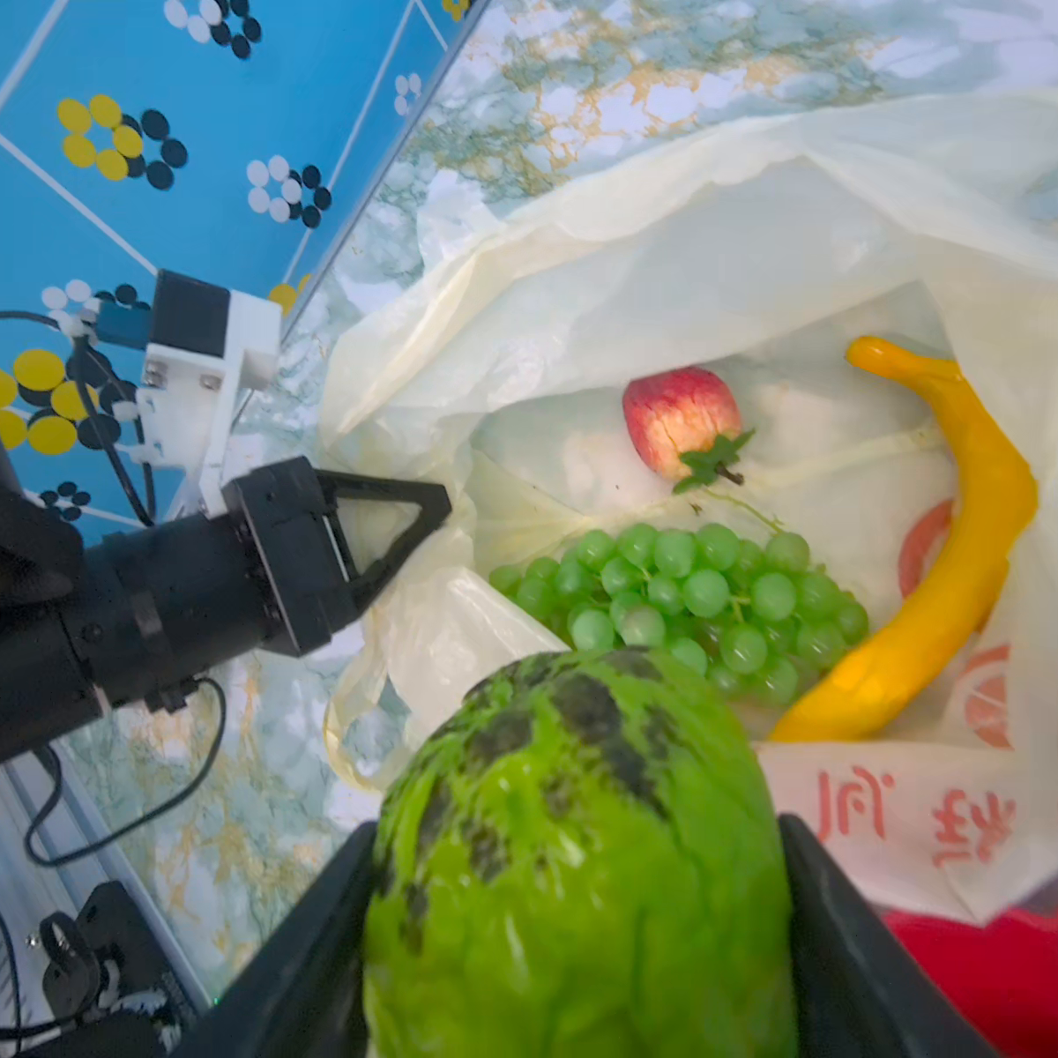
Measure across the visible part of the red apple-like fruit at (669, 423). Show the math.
Actual span ≈ 5.0 cm
Edge pixels: (632, 441), (732, 394)
Apparent span = √((732 − 632)² + (441 − 394)²) = 110 px
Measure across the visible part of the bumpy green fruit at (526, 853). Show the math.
Actual span ≈ 5.1 cm
Edge pixels: (374, 853), (783, 853)
Apparent span = 783 − 374 = 409 px
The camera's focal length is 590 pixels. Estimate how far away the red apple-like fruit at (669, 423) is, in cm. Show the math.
Distance from the camera = focal length × actual span / apparent span = 590 × 5.0 / 110 = 26.8 cm
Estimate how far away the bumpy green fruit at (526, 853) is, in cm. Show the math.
Distance from the camera = focal length × actual span / apparent span = 590 × 5.1 / 409 = 7.4 cm
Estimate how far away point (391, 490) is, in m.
0.263
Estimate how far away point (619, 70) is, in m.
0.407
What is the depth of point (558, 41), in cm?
43.8
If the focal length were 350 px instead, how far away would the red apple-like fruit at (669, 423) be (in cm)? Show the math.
Distance from the camera = focal length × actual span / apparent span = 350 × 5.0 / 110 = 15.9 cm
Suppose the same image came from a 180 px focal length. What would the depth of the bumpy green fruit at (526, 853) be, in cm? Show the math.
Distance from the camera = focal length × actual span / apparent span = 180 × 5.1 / 409 = 2.2 cm
